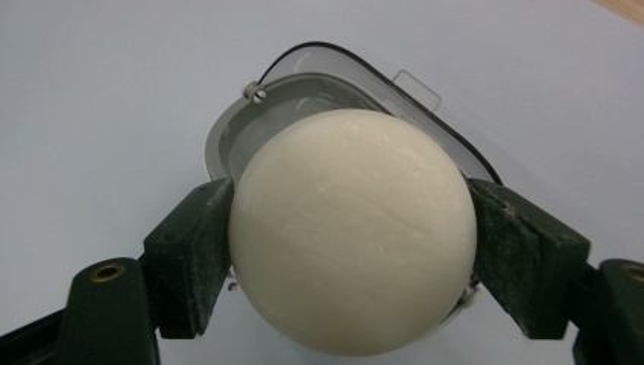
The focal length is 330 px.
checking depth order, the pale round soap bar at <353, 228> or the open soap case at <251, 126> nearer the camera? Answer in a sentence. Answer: Looking at the pale round soap bar at <353, 228> and the open soap case at <251, 126>, what sits nearer the lens is the pale round soap bar.
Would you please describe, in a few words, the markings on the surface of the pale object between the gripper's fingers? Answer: Faint creases and small scuffs
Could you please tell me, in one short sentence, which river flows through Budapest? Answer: The Danube flows through Budapest.
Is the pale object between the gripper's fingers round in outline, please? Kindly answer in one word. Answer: Yes
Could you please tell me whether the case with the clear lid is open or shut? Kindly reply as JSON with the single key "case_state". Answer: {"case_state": "open"}
